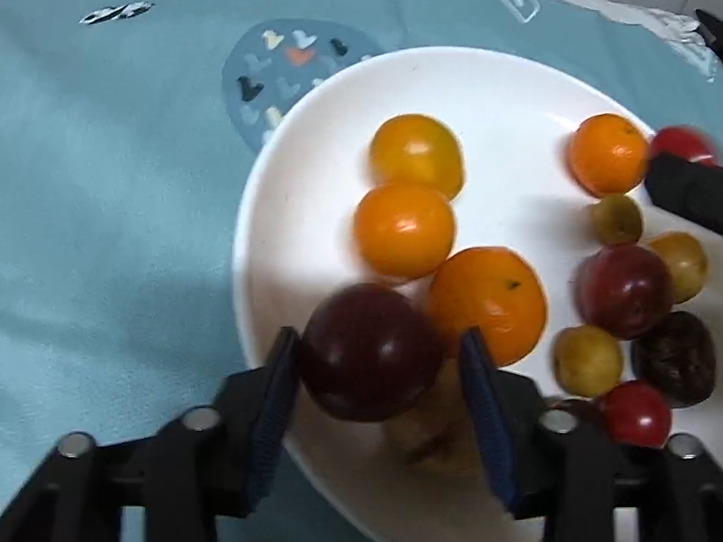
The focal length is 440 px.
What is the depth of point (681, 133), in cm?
16.7
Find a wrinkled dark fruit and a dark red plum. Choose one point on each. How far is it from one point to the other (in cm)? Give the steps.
Wrinkled dark fruit: pixel (673, 359), depth ≈ 15.0 cm
Dark red plum: pixel (371, 351), depth ≈ 10.0 cm
Difference in the image plane ≈ 13.0 cm
Depth difference = 15.0 - 10.0 = 5.0 cm
Distance = √(difference in the image plane² + depth difference²) = √(13.0² + 5.0²) = 13.9 cm
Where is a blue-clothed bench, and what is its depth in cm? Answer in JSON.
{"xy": [21, 200], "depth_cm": 15.2}
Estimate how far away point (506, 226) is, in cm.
20.0
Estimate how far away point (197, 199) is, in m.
0.174
